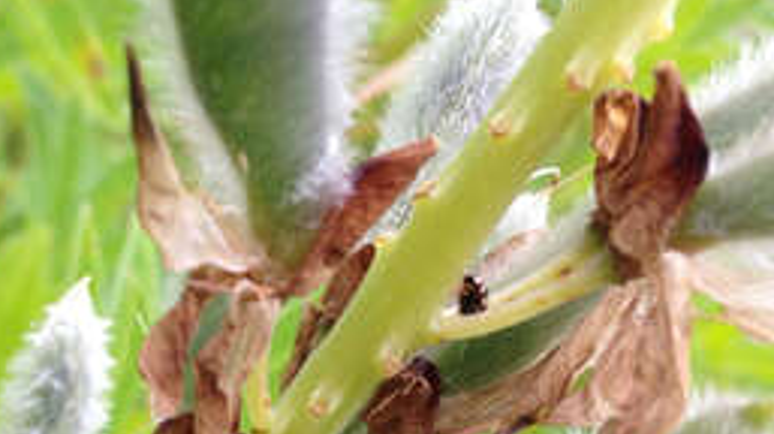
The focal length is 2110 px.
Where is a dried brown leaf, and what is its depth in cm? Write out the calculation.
Location: (176, 203)
Edges: (127, 52), (224, 269)
Size in pixels = sqrt((224 - 127)**2 + (269 - 52)**2) = 238 px
Actual size ~ 1.6 cm
Distance from the camera = focal length * actual size / size in pixels = 2110 * 1.6 / 238 = 14.2 cm
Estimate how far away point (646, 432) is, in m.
0.133
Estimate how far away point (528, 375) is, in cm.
14.6
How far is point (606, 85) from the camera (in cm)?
13.5
